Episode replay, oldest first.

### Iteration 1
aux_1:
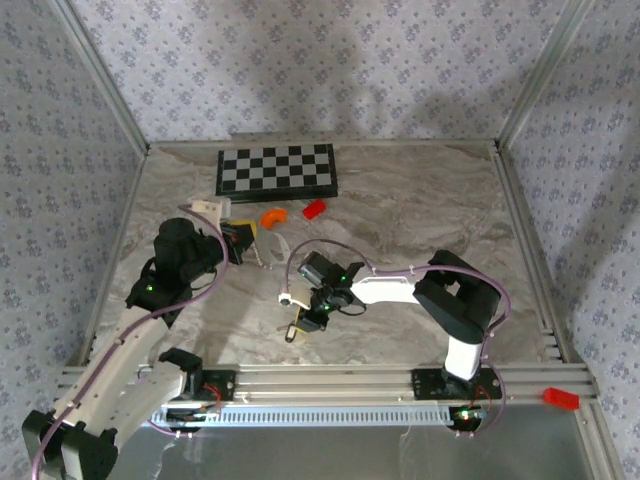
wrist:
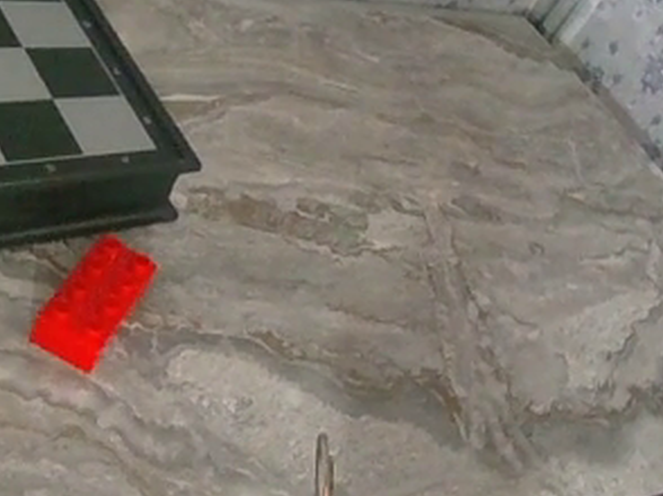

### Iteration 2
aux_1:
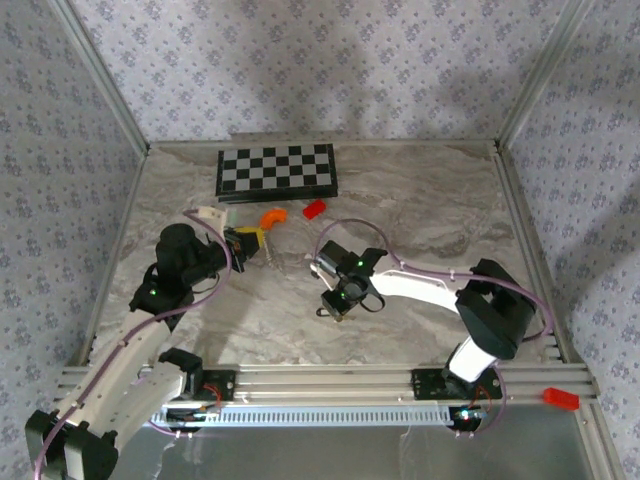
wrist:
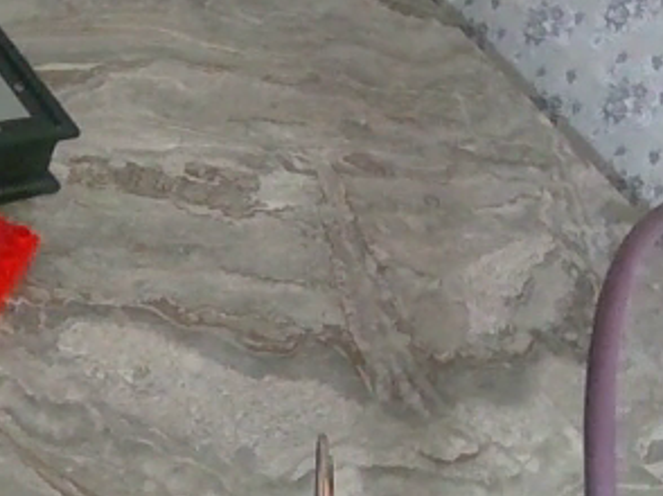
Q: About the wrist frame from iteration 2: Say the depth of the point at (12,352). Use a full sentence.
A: In camera coordinates, the point at (12,352) has a depth of 15.1 inches.
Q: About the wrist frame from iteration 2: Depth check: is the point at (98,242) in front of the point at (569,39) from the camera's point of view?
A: yes
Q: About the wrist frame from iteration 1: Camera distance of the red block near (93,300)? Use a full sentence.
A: Measured from the camera, the red block near (93,300) is 15.7 inches away.
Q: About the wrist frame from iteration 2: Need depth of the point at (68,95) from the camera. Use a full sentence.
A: In camera coordinates, the point at (68,95) has a depth of 20.6 inches.
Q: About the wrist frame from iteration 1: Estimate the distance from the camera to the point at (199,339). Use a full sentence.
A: Looking through the camera, the point at (199,339) is about 17.3 inches away.
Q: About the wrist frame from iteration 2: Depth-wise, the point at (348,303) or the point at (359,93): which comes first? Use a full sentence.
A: Checking the point at (348,303) against the point at (359,93), the one with less depth is the point at (348,303).
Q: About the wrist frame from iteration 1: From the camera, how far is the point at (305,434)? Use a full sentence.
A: The camera is separated from the point at (305,434) by 16.9 inches.
